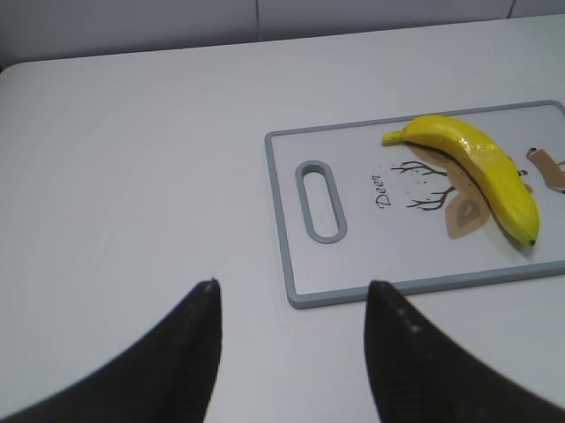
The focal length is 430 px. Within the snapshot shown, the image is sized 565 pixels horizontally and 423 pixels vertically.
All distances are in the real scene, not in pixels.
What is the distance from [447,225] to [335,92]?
244 mm

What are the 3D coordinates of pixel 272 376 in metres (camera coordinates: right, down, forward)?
(-0.009, 0.138, 0.336)

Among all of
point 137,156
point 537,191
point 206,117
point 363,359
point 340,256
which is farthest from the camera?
point 206,117

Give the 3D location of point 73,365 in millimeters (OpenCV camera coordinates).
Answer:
(-169, 134, 350)

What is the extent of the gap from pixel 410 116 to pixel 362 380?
31.8 centimetres

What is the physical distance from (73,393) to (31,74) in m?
0.700

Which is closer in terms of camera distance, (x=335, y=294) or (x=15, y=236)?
(x=335, y=294)

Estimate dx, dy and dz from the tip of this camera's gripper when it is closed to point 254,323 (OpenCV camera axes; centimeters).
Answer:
(-2.7, 7.3, 24.5)

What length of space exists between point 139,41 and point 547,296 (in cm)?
62.7

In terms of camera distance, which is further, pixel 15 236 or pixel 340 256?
pixel 15 236

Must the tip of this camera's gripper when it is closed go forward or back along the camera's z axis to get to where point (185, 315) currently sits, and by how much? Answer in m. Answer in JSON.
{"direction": "back", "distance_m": 0.024}

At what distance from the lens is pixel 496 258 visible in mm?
389

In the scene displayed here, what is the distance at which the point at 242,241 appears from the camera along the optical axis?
0.421m

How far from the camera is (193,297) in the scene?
10.4cm

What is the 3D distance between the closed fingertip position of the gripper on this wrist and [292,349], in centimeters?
24.6

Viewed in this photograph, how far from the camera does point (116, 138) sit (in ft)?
1.752

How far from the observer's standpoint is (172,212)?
17.71 inches

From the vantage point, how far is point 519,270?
0.380 meters

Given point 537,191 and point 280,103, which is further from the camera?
point 280,103

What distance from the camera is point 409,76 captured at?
58.4 centimetres

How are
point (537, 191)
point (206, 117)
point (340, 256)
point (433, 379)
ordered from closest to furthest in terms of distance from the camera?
1. point (433, 379)
2. point (340, 256)
3. point (537, 191)
4. point (206, 117)

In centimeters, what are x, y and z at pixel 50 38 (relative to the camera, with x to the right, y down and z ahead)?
(-34.9, -24.0, 65.3)

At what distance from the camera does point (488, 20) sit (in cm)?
67.4

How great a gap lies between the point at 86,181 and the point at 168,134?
0.357ft

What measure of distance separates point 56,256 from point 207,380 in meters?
0.377

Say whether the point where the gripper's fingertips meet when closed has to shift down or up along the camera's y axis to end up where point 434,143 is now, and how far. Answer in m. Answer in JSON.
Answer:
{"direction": "up", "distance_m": 0.092}

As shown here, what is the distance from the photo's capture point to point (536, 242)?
398mm
